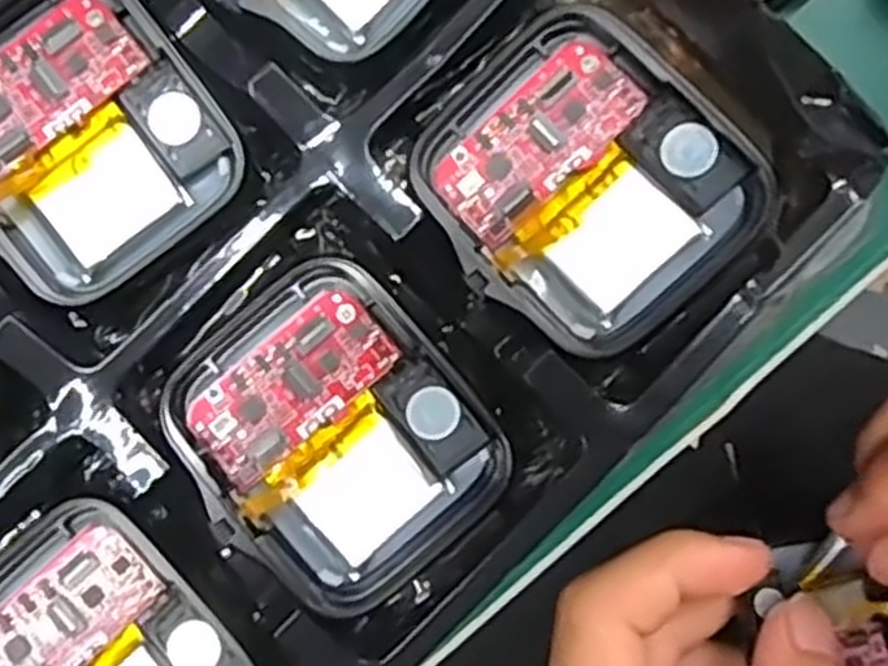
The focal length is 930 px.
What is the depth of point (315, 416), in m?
0.124
